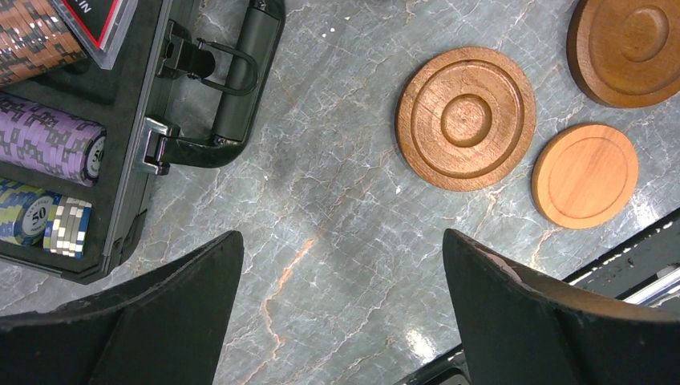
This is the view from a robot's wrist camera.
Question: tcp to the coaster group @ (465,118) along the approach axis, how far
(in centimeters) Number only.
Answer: 13.7

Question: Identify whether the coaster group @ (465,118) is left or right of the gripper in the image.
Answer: right

